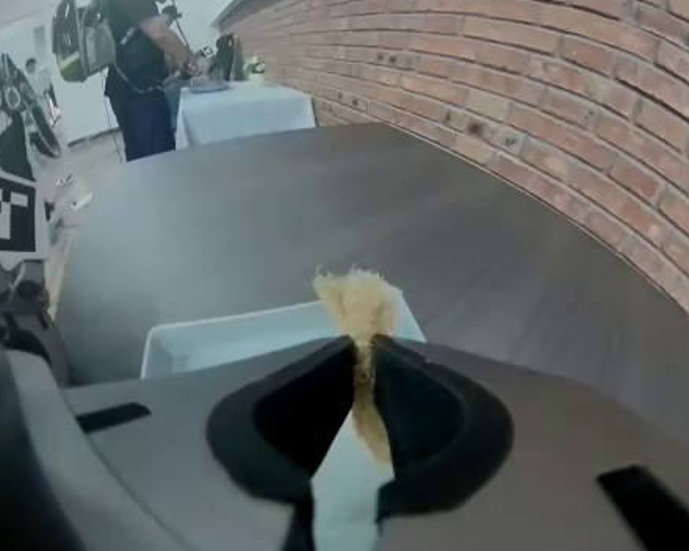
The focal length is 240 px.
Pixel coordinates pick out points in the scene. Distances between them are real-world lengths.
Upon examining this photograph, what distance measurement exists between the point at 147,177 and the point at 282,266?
353mm

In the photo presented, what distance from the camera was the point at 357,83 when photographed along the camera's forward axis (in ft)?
2.22

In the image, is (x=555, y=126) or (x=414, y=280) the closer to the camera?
(x=414, y=280)

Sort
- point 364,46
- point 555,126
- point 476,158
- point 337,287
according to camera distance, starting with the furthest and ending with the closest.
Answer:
1. point 364,46
2. point 476,158
3. point 555,126
4. point 337,287

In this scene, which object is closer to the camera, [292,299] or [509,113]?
[292,299]

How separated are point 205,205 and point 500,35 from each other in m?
0.67

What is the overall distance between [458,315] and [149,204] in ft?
1.47

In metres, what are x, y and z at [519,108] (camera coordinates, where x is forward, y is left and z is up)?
(0.346, -0.376, 0.339)

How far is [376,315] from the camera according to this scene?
115 mm

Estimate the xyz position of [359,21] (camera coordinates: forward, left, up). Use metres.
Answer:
(0.522, -0.036, 0.858)

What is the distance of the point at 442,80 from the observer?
1.460 feet

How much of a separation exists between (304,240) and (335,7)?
3.330ft

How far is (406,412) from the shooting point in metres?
0.09

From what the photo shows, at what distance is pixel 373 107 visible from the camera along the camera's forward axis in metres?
0.67

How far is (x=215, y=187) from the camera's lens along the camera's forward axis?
34.3 cm

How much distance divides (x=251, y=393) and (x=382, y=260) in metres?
0.22

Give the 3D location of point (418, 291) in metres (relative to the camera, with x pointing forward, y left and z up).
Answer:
(0.248, -0.078, -0.019)

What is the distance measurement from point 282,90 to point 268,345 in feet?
4.17

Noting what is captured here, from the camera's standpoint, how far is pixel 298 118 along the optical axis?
36.69 inches

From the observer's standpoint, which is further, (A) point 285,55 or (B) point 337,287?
(A) point 285,55

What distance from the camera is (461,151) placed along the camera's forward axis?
51.0cm

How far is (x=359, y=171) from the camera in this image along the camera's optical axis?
0.41 meters

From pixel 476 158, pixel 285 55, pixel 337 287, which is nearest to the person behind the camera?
pixel 337 287
